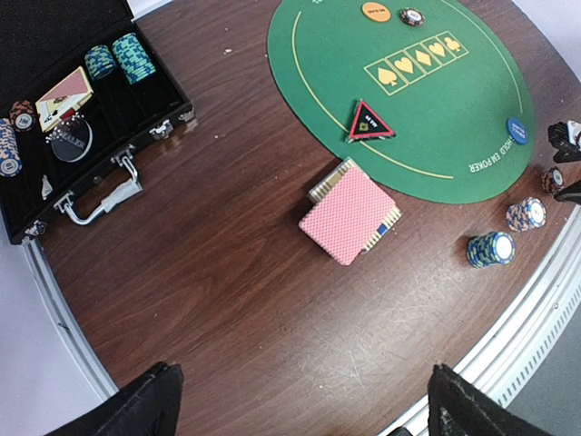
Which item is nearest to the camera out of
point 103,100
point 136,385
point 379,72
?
point 136,385

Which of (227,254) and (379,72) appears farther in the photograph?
(379,72)

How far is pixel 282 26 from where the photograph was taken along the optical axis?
0.39 metres

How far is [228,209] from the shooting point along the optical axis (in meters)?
0.34

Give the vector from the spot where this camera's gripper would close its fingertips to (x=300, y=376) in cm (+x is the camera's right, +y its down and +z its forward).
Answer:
(0.1, 11.3, 22.0)

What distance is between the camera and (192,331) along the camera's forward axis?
1.016 feet

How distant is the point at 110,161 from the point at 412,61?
1.466ft

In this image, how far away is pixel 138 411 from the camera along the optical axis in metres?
0.07

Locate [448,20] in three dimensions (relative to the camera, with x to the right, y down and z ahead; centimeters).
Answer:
(28.5, -39.1, 44.0)

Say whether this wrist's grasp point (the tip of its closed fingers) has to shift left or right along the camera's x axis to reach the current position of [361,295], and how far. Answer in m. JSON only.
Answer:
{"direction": "right", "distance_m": 0.071}

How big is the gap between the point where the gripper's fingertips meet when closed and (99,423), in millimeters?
64

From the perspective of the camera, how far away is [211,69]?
1.211 feet

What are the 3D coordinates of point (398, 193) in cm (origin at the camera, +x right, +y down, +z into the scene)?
(12.3, -4.1, 36.2)

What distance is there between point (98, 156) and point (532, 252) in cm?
60.7

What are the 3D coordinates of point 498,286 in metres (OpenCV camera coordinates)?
(0.277, 0.082, 0.356)

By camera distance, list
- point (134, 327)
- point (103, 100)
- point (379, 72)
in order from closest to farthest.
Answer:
1. point (134, 327)
2. point (103, 100)
3. point (379, 72)

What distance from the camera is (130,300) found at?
0.31 meters

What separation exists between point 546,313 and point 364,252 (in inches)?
12.94

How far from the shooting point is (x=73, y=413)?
29.1 centimetres

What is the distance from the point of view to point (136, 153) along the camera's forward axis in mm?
332

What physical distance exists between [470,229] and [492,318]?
0.13m

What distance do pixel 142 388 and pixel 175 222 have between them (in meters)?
0.28

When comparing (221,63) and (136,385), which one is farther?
(221,63)

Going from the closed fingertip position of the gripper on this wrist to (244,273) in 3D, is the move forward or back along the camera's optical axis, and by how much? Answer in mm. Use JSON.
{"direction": "forward", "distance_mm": 234}

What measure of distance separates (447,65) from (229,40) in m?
0.35

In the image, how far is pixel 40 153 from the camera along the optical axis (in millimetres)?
312

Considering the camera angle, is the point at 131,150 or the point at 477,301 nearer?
the point at 131,150
